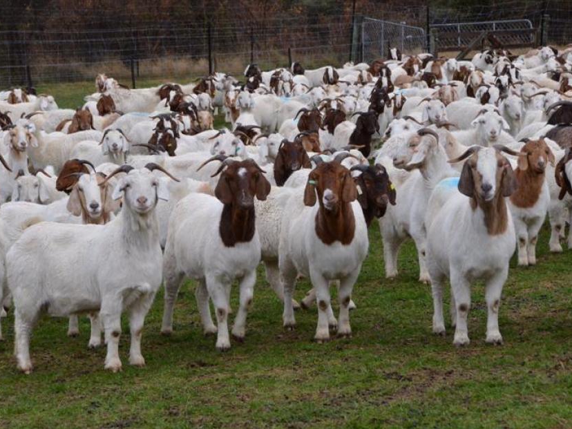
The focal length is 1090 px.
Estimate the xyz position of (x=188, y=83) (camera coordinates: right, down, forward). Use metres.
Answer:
(-2.88, -3.90, 32.41)

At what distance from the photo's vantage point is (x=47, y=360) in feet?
29.1

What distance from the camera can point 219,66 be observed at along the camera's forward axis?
35.5 metres

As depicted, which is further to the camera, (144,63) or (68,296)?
(144,63)

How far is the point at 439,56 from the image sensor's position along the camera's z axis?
35.4 meters

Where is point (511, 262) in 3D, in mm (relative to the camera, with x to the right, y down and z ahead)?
(2430, 513, 11745)

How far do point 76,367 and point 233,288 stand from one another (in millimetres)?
3407

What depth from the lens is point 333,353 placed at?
8.34 m

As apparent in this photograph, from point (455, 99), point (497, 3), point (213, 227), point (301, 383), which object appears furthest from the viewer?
point (497, 3)

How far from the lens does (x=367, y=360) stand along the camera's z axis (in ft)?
26.4

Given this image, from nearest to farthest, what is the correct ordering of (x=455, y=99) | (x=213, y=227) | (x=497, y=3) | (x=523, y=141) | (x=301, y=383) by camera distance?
(x=301, y=383) → (x=213, y=227) → (x=523, y=141) → (x=455, y=99) → (x=497, y=3)

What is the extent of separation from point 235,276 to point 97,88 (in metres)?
21.2

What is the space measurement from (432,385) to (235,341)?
2306mm

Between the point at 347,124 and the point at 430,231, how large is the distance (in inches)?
367

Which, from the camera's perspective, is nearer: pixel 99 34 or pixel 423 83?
pixel 423 83

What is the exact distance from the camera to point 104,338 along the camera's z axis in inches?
368

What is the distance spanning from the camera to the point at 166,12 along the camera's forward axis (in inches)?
1644

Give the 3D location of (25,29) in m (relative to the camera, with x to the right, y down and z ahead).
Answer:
(-9.52, -6.78, 39.96)

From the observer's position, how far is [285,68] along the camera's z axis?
109ft

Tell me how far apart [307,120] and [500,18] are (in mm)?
25162

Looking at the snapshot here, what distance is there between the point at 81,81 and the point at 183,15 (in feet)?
30.3

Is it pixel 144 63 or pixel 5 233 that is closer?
pixel 5 233

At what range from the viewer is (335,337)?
351 inches
